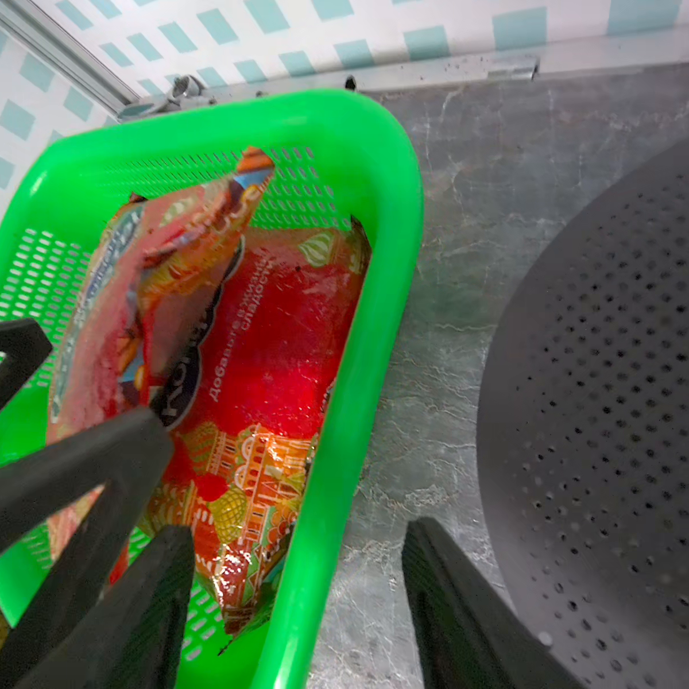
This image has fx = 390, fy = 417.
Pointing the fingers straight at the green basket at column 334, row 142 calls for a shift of 15 mm right and 83 mm up.
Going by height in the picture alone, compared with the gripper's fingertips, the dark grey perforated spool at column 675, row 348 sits higher.
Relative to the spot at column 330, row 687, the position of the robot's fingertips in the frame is higher.
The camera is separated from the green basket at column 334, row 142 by 171 mm.
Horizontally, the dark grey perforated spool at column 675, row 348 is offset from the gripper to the right.
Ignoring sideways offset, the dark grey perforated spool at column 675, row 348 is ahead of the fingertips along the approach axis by 37 mm.
